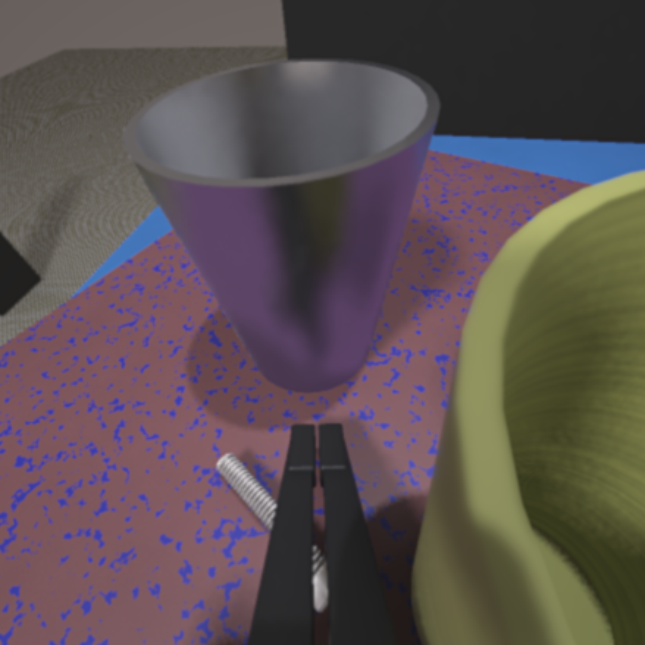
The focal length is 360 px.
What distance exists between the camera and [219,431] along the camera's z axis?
14.2 centimetres

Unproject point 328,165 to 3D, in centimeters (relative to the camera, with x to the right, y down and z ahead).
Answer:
(0.2, -5.8, 14.1)

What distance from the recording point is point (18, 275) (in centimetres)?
153.1

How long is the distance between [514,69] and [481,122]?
5.8cm

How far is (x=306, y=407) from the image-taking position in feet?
0.482

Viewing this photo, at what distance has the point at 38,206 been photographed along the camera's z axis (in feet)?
6.846

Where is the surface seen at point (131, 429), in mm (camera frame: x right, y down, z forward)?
(-79, 45, 144)

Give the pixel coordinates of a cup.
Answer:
(297, 229)

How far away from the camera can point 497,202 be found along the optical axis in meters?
0.239

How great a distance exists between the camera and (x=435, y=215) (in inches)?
9.18

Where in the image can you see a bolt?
(266, 513)

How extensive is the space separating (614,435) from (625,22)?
1.630 feet

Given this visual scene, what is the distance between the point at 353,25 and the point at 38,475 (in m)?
0.519

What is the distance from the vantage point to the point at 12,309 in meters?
1.517

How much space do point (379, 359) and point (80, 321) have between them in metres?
0.158

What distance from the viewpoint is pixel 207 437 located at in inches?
5.52
